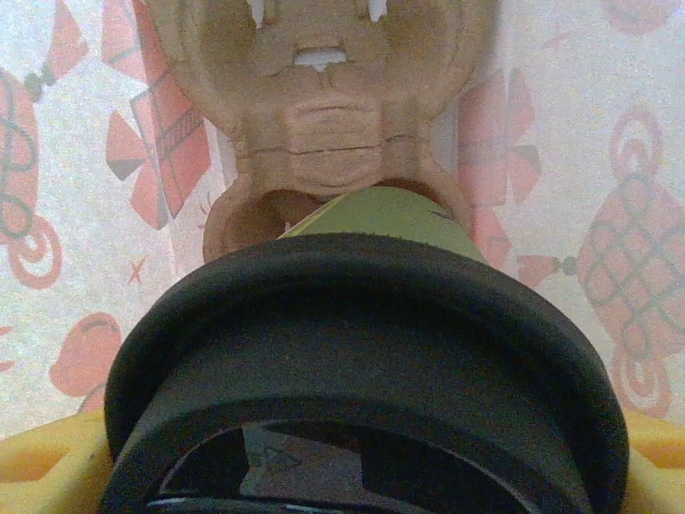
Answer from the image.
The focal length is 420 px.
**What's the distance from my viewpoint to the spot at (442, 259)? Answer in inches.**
2.4 inches

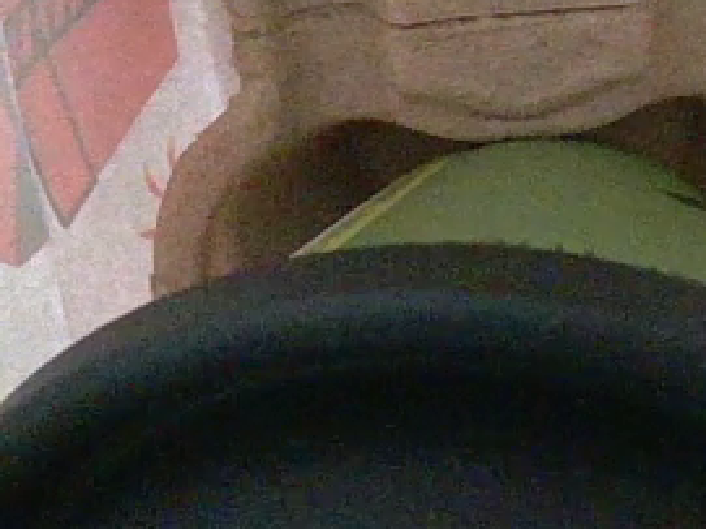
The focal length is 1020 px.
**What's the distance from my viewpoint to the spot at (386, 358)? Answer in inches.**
2.4 inches

